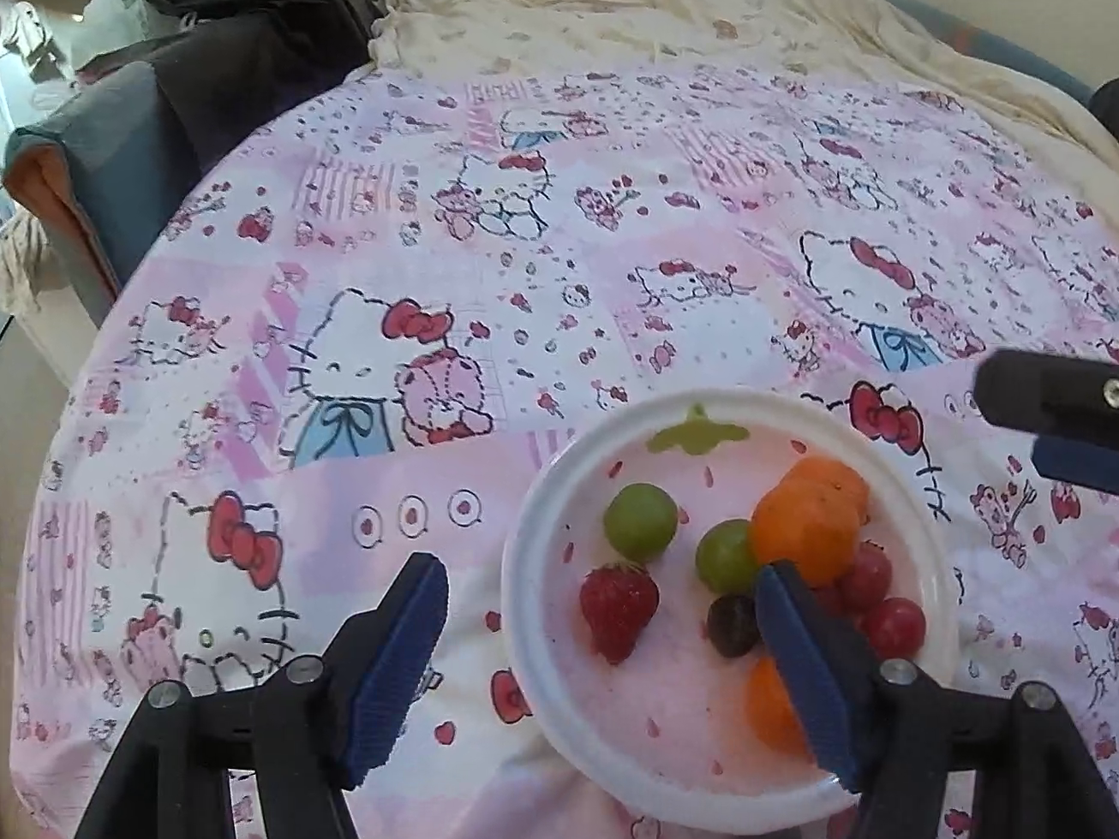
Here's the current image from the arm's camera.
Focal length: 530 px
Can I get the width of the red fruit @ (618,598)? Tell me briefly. I'd say 0.029 m.
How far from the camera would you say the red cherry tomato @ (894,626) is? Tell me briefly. About 0.179 m.
